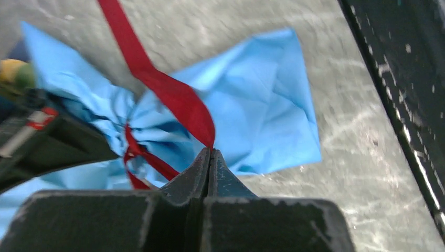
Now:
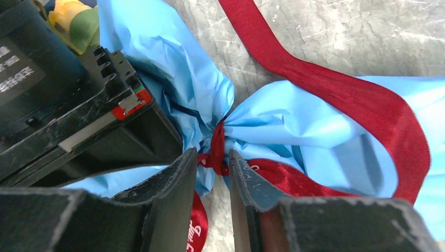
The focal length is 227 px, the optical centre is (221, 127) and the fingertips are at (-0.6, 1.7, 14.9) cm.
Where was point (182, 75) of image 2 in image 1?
[84, 94]
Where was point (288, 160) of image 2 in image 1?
[174, 134]
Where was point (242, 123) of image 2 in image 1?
[138, 116]
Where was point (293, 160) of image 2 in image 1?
[178, 132]
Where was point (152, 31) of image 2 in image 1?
[56, 69]
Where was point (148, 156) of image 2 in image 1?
[83, 156]
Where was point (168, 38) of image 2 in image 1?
[66, 72]
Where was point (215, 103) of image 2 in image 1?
[115, 107]
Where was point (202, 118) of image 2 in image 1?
[111, 120]
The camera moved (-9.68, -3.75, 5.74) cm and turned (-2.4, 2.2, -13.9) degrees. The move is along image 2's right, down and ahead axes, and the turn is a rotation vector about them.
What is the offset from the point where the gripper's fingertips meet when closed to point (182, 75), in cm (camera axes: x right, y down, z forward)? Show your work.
Match in image 1: (84, 94)
Lens distortion: small
Without the rotation = (84, 94) rotated by (2.4, -2.2, 13.9) degrees = (84, 49)
Disparity in x = 84 - 182 = -98 px
Pixels from centre = 84 - 221 = -137 px
Depth = (focal length * move right - pixels from centre * move ahead) / disparity = (227 * (-9.68) - (-137) * 5.74) / (-98) = (-2197.36 - (-786.38)) / (-98) = -1410.98 / (-98) = 14.4 cm
Right of the camera = (x - centre x) * depth / focal length = (182 - 221) * 14.4 / 227 = -2.5 cm
Down from the camera = (y - centre y) * depth / focal length = (75 - 127) * 14.4 / 227 = -3.3 cm
From the fingertips = (right, down, depth) - fingertips = (-2.5, -3.3, 14.4) - (-0.6, 1.7, 14.9) = (-1.9, -5.0, -0.5) cm
Is that point where the fingertips would close? no
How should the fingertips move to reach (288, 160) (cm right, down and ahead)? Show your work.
Match in image 1: (174, 134)
Lens distortion: small
Without the rotation = (174, 134) rotated by (2.4, -2.2, 13.9) degrees = (166, 112)
Disparity in x = 166 - 288 = -122 px
Pixels from centre = 166 - 221 = -55 px
Depth = (focal length * move right - pixels from centre * move ahead) / disparity = (227 * (-9.68) - (-55) * 5.74) / (-122) = (-2197.36 - (-315.7)) / (-122) = -1881.66 / (-122) = 15.4 cm
Right of the camera = (x - centre x) * depth / focal length = (288 - 221) * 15.4 / 227 = 4.5 cm
Down from the camera = (y - centre y) * depth / focal length = (160 - 127) * 15.4 / 227 = 2.2 cm
From the fingertips = (right, down, depth) - fingertips = (4.5, 2.2, 15.4) - (-0.6, 1.7, 14.9) = (5.1, 0.5, 0.5) cm
Is that point where the fingertips would close? no
